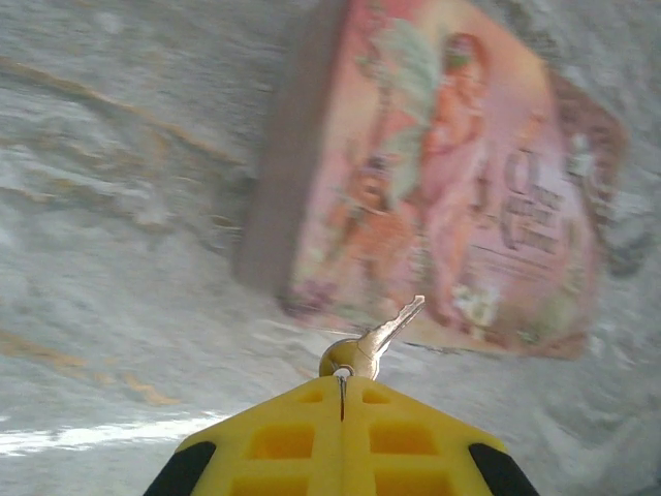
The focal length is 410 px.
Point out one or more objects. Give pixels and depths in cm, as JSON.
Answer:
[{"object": "key", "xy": [377, 341], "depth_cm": 10.8}, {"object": "pink illustrated box", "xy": [444, 186], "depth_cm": 21.0}]

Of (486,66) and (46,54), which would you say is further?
(486,66)

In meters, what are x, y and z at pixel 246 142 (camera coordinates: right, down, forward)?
(-0.053, -0.064, 0.242)

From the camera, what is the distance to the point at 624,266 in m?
0.483

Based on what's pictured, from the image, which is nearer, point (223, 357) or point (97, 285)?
point (97, 285)

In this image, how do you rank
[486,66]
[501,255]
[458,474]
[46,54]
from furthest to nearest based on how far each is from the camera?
[501,255] → [486,66] → [46,54] → [458,474]

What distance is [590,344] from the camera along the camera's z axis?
458 mm

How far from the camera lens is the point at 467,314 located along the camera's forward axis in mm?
228

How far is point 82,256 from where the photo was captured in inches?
8.05

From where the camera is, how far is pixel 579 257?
0.919 feet

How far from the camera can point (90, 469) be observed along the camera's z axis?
214 millimetres

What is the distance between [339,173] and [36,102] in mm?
149

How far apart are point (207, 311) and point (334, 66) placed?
15.2cm

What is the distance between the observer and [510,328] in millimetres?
248

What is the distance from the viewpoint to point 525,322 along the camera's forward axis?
0.255 m

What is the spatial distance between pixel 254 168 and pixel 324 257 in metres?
0.098

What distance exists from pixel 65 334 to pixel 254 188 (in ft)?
0.415

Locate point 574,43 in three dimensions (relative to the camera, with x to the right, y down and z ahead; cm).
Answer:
(23.8, -20.4, 39.9)
